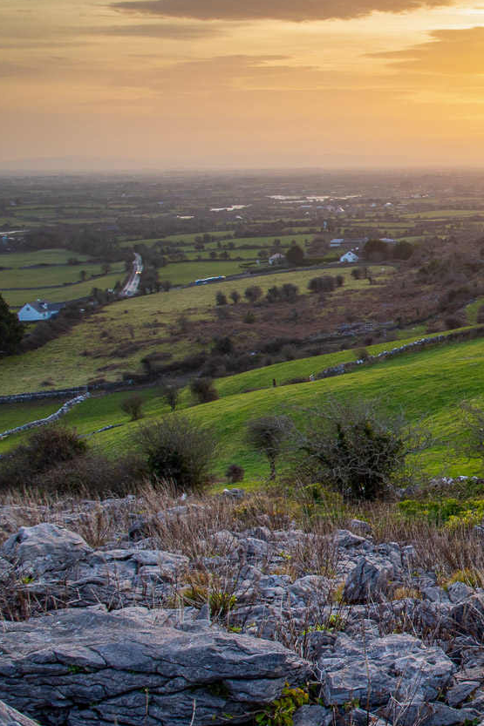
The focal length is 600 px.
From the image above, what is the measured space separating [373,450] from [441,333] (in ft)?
105

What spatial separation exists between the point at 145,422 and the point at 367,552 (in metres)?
26.7

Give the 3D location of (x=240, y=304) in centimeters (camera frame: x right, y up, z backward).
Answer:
(-22, 766, -8026)

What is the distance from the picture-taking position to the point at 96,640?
438 centimetres

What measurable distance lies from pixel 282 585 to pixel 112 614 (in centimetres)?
244

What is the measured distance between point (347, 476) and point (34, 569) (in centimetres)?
986

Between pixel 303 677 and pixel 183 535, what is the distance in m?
4.42

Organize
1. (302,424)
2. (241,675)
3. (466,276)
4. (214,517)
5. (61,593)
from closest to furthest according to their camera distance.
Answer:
(241,675) < (61,593) < (214,517) < (302,424) < (466,276)

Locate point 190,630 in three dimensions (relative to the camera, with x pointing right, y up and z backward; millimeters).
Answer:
(-432, -2255, -4893)

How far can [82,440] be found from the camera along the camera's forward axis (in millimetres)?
23234

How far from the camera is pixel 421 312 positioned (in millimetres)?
61253

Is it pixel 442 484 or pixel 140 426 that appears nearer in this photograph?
pixel 442 484

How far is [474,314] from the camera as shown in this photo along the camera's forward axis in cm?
5257

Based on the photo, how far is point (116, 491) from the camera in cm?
1781

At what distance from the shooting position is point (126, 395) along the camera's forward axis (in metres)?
50.3

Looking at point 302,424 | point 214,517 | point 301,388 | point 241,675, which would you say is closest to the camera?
point 241,675

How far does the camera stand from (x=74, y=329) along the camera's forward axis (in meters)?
74.1

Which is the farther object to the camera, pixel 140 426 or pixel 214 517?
pixel 140 426

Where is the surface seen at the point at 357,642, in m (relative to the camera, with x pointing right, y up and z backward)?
(1.03, -2.48, -5.14)

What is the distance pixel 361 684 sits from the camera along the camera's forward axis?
175 inches

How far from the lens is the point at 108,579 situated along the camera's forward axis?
6267 millimetres

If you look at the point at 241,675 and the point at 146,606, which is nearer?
the point at 241,675

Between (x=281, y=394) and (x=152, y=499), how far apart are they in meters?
25.0
